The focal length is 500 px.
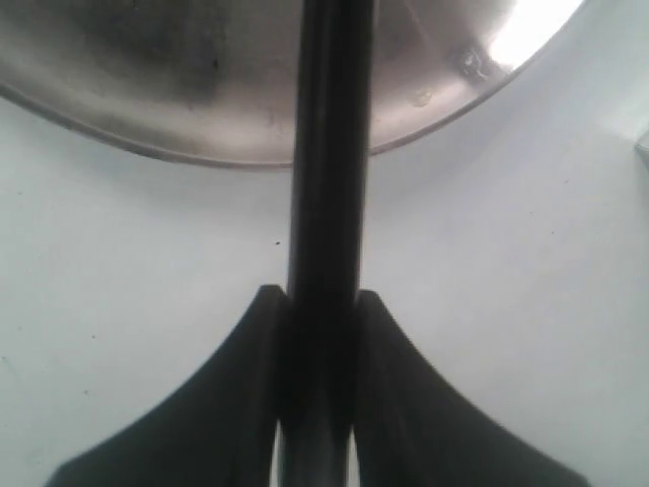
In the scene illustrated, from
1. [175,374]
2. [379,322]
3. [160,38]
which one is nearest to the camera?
[379,322]

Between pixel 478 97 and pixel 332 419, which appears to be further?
pixel 478 97

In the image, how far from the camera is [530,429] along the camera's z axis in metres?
0.301

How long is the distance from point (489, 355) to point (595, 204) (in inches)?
3.74

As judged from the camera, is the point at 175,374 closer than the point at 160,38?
No

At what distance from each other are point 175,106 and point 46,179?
0.053 meters

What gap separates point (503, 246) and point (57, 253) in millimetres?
195

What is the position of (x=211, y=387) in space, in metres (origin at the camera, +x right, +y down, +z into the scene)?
(-0.018, 0.026, 0.080)

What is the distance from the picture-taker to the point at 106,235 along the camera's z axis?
0.187 m

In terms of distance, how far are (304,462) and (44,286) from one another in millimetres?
129

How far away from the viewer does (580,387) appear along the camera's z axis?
301 mm

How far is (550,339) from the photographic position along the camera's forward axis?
0.279 meters

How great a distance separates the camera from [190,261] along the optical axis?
20.0 centimetres

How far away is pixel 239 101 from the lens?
171 mm

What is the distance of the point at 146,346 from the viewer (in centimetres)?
20.7

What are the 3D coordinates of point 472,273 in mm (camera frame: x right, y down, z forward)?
(73, 25, 246)

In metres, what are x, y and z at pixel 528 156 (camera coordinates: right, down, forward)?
(0.095, -0.030, 0.231)

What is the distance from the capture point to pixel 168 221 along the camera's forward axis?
19.1 centimetres

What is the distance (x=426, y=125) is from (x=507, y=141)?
0.047m

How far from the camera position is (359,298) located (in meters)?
0.115

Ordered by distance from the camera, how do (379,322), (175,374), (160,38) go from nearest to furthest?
(379,322)
(160,38)
(175,374)

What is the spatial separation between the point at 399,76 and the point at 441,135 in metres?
0.037
